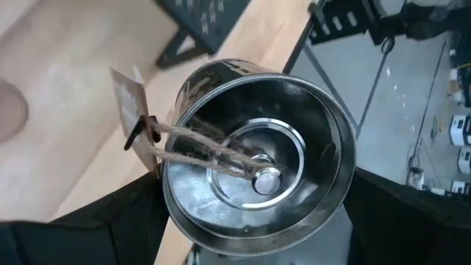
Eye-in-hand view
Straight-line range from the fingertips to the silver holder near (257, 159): 0.7 inches.
